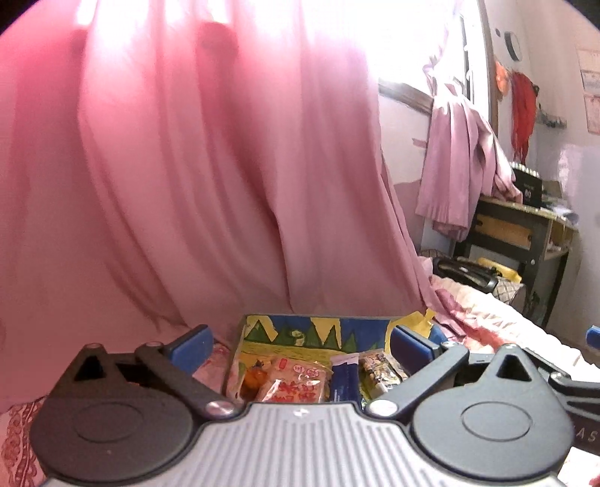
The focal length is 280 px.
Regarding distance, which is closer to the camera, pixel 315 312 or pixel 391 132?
pixel 315 312

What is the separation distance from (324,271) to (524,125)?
1433mm

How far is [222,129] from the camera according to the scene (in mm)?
449

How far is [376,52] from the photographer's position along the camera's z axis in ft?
2.048

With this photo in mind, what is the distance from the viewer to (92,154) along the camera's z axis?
290 mm

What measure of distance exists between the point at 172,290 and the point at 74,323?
191 mm

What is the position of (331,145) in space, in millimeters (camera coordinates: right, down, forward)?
(57, -225, 513)

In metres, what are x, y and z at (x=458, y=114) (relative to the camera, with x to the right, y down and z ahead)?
(0.503, -0.467, 0.701)

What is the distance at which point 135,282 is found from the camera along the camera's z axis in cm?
41.9

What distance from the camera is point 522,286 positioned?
56.1 cm

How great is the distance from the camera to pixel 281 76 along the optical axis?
15.11 inches

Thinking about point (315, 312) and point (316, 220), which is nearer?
point (316, 220)

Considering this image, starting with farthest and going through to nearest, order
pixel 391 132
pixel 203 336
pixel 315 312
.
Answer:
1. pixel 391 132
2. pixel 315 312
3. pixel 203 336

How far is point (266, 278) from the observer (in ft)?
1.774

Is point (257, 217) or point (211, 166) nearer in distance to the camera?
point (211, 166)

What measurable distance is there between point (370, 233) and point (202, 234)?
1.068 feet

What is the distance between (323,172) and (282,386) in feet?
1.301

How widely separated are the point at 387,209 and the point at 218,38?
18.43 inches

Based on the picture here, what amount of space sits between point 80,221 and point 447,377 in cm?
50.8

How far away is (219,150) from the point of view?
0.452m

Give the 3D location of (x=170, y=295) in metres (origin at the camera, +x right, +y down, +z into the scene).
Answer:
(-0.220, 0.059, 0.427)

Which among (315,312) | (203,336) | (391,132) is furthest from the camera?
(391,132)

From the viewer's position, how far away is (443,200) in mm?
767
